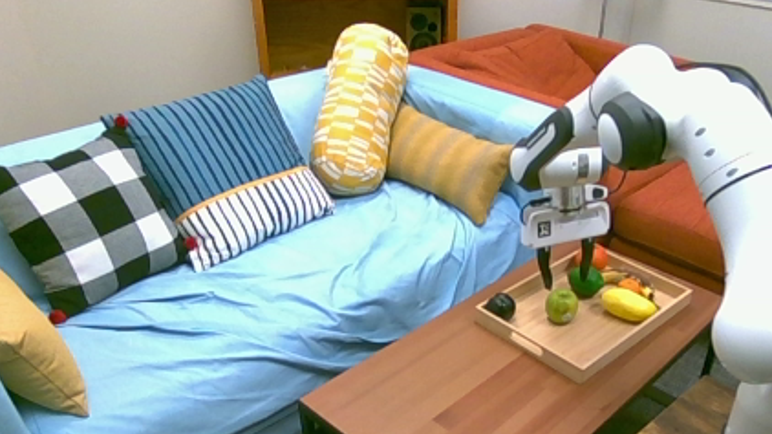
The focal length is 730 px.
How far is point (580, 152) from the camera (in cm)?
131.5
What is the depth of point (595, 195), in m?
1.465
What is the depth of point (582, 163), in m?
1.318
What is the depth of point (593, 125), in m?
1.131
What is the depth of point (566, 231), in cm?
147.6
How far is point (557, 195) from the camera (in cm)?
143.2
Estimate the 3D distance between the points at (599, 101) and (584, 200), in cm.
36.0
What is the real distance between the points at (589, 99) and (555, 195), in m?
0.321
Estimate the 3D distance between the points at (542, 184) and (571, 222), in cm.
18.4
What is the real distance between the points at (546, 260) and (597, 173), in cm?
22.3
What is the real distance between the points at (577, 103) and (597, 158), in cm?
18.7
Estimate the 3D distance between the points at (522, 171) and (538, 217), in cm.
14.9
